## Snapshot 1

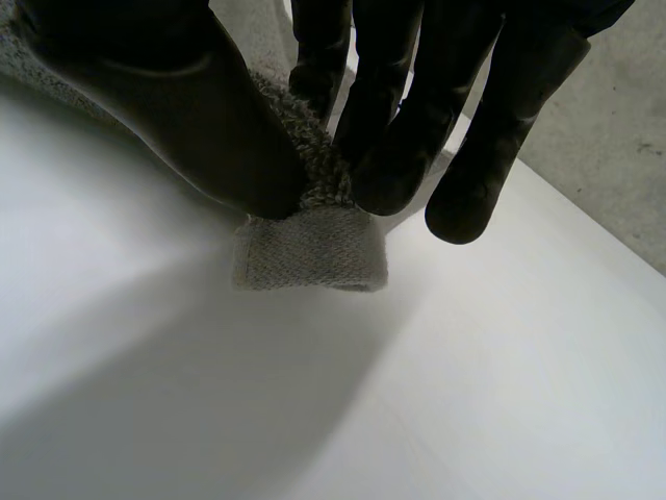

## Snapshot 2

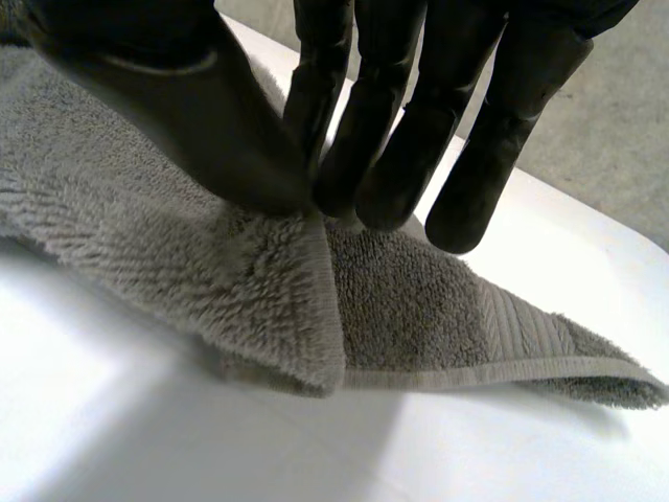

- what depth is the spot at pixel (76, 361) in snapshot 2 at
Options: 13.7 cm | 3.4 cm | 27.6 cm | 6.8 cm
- 13.7 cm
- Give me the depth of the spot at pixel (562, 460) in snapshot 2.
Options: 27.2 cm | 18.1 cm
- 18.1 cm
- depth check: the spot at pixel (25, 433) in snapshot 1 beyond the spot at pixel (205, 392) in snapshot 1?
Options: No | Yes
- No
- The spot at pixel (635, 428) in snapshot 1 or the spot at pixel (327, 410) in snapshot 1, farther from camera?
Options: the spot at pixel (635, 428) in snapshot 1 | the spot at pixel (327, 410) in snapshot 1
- the spot at pixel (635, 428) in snapshot 1
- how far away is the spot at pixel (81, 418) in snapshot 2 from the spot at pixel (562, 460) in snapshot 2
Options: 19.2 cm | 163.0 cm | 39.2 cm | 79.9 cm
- 19.2 cm
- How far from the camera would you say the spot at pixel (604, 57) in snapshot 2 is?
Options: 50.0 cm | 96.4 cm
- 50.0 cm
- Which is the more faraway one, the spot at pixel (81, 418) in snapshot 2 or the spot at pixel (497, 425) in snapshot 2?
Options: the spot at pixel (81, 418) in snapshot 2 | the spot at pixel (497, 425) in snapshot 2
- the spot at pixel (497, 425) in snapshot 2
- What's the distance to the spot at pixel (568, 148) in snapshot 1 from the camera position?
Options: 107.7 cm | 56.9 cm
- 56.9 cm
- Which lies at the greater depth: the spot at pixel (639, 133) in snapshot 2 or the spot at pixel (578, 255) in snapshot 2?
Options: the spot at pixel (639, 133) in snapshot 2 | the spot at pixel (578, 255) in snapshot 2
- the spot at pixel (639, 133) in snapshot 2
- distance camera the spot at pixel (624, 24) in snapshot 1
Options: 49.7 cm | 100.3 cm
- 49.7 cm
